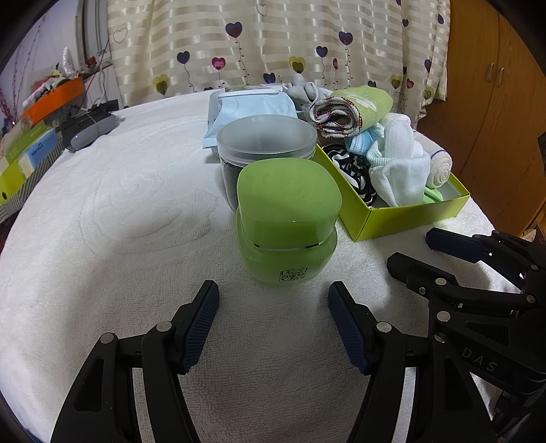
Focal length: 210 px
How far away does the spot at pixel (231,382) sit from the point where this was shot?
9 cm

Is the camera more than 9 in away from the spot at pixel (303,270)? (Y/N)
N

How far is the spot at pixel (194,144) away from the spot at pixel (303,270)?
22 cm

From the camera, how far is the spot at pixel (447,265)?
13 cm

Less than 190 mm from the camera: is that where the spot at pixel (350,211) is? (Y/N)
Y

